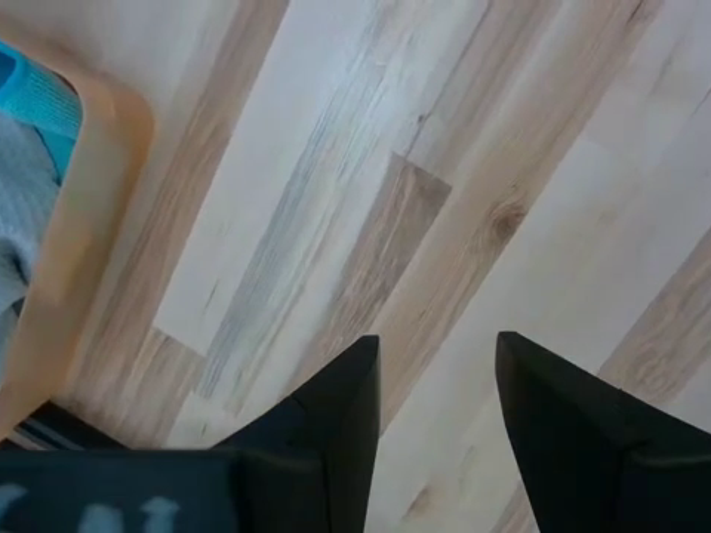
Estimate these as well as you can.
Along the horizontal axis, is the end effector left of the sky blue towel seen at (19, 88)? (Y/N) N
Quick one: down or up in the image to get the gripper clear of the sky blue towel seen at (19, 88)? down
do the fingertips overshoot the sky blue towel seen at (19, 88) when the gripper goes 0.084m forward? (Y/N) N
